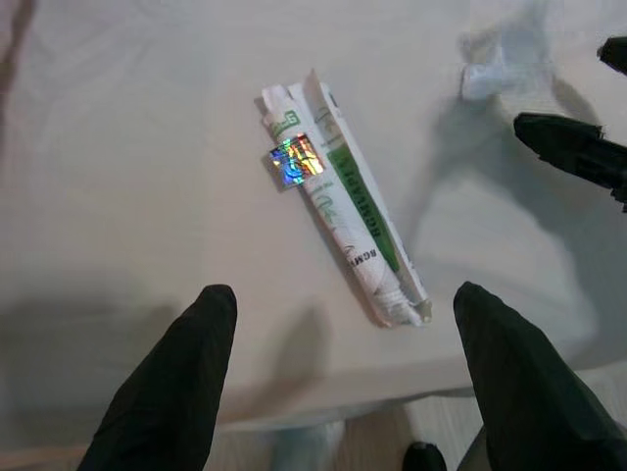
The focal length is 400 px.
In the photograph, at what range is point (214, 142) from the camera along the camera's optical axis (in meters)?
0.19

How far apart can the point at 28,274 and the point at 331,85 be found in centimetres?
16.7

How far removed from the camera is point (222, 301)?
0.10m

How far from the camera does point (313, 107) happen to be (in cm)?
20.9

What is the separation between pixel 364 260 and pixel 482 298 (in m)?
0.09

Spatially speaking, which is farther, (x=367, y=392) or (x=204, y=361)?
(x=367, y=392)

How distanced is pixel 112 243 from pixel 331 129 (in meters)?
0.12

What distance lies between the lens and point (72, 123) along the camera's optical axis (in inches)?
7.11

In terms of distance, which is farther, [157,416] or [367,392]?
[367,392]

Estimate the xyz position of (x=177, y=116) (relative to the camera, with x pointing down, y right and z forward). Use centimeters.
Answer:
(-5.9, -6.7, 19.2)

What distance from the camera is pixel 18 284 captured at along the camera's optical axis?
155 millimetres

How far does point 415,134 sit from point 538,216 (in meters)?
0.08

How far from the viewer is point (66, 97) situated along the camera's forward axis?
0.18 m

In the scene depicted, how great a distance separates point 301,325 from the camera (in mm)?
174

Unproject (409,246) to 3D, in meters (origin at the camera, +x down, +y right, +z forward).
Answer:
(0.004, 0.047, 0.195)

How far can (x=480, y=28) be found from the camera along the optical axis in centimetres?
25.4

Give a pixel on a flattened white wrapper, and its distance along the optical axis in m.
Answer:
(340, 196), 0.194 m

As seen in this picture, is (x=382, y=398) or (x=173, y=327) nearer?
(x=173, y=327)
